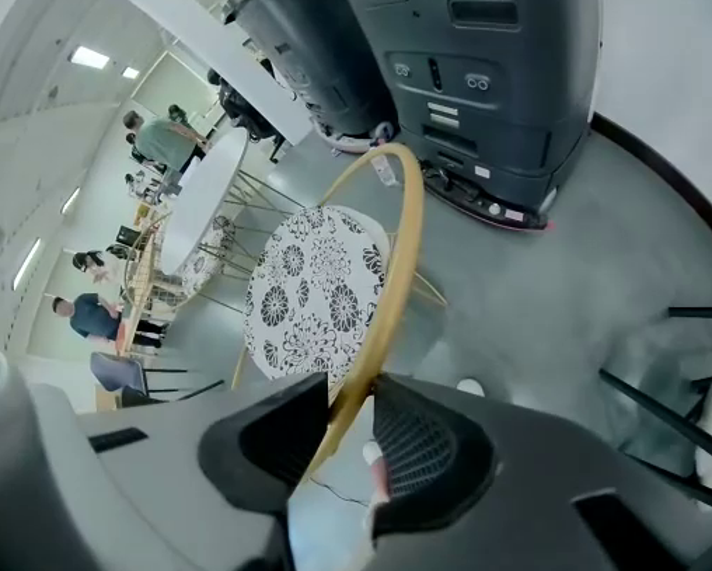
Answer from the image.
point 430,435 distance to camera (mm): 69
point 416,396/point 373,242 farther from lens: point 373,242
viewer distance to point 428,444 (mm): 71
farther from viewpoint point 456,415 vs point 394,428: point 394,428
